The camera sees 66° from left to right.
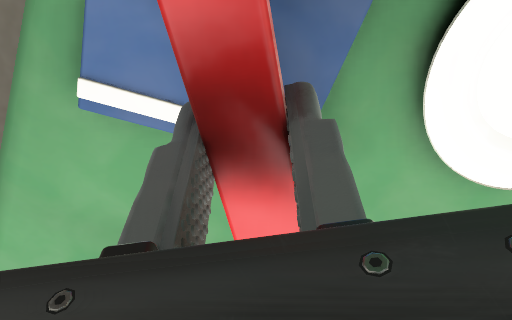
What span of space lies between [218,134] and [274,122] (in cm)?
1.8

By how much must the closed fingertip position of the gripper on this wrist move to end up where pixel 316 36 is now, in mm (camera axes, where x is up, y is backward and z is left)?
(44, -45, -32)

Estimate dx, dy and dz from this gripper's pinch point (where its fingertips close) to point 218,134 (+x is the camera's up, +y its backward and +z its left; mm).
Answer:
(-9, 27, 10)

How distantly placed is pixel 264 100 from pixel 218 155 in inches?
0.98

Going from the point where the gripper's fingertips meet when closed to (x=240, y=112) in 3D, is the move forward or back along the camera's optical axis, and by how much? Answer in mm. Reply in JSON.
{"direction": "back", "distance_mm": 32}

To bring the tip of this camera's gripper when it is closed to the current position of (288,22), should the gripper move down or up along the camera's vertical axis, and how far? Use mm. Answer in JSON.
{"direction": "up", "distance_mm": 49}

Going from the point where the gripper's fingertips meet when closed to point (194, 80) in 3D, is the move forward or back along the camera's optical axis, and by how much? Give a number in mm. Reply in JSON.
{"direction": "back", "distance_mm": 38}

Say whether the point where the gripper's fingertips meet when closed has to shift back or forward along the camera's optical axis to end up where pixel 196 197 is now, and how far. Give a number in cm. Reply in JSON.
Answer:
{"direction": "back", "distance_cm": 3.9}

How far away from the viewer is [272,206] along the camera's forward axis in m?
0.142

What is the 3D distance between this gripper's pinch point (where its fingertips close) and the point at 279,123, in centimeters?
3.2

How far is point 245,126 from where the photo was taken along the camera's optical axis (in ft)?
0.403

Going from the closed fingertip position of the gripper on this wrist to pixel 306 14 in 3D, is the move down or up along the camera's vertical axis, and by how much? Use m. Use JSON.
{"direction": "up", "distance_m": 0.052}

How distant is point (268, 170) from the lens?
133mm

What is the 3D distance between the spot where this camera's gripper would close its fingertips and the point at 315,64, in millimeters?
70

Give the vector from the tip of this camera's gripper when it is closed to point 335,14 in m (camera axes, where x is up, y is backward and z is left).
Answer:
(0.052, -0.038, -0.040)

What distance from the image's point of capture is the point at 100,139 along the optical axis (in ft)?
0.832

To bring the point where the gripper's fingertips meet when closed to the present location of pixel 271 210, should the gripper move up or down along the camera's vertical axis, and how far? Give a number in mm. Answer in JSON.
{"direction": "down", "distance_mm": 36}

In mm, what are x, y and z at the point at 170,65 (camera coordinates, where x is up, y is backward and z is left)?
(49, -205, 44)

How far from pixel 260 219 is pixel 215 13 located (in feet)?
0.245

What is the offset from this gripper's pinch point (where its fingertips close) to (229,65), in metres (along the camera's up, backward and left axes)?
(0.009, 0.040, 0.005)
